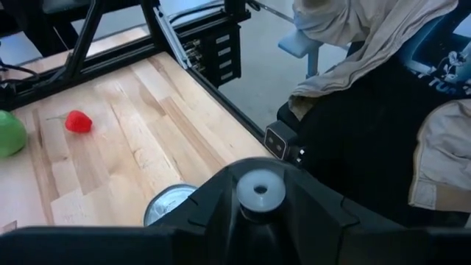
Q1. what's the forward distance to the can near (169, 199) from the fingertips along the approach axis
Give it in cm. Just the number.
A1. 17.0

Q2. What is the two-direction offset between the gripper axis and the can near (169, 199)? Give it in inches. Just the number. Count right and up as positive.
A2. (-4.0, -5.2)

